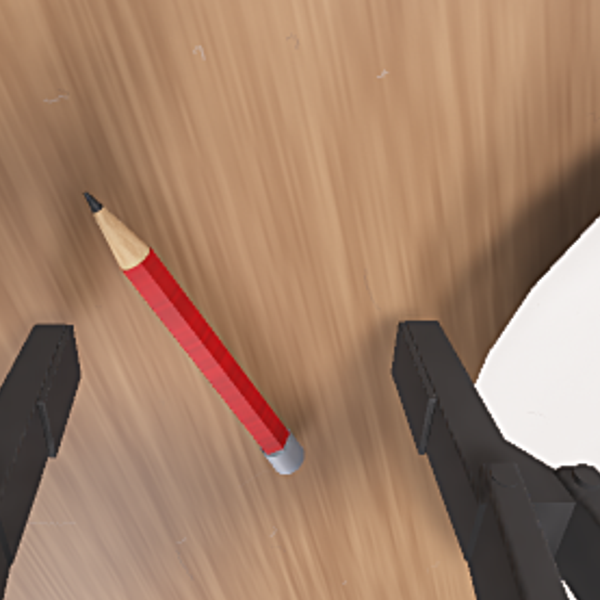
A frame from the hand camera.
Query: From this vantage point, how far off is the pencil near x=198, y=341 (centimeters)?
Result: ~15.3 cm
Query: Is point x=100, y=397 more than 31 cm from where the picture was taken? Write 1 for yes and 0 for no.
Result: 0
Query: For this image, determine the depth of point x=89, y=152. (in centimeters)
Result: ~12.9 cm
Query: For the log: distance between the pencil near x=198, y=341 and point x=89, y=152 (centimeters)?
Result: ~5.5 cm
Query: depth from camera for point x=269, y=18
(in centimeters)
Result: ~11.5 cm
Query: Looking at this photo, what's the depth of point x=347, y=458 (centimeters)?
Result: ~19.8 cm
